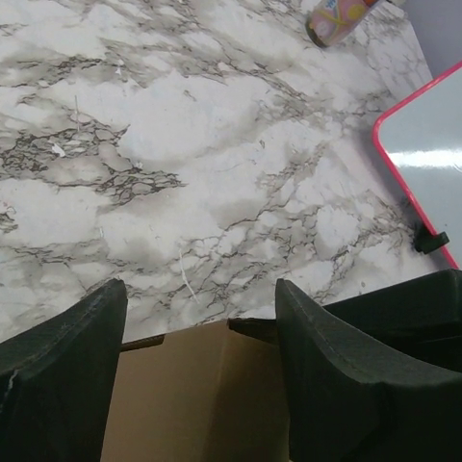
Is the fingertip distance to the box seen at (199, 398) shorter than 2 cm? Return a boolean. False
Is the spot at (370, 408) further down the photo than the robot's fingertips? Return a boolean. True
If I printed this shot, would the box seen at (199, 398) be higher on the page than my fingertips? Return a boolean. False
